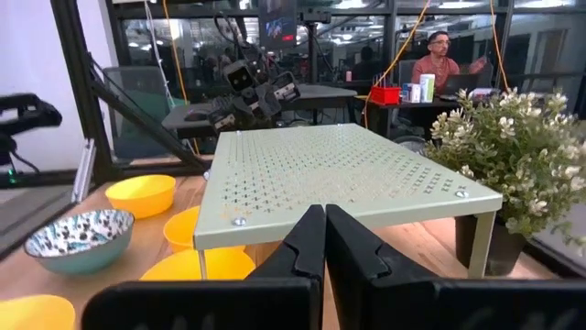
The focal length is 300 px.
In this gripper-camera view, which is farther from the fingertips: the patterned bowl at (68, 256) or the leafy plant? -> the patterned bowl
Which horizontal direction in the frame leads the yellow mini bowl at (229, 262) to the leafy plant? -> right
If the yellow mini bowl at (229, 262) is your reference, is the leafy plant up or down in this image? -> up
